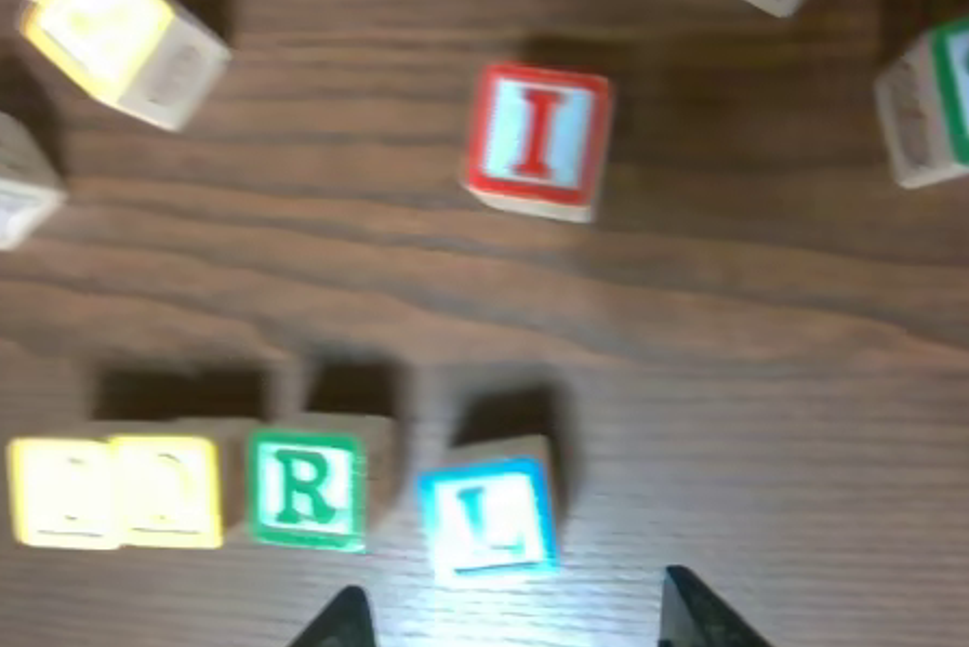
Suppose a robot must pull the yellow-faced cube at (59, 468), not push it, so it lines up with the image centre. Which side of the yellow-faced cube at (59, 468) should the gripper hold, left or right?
Right.
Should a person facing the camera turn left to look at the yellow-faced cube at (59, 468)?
No.
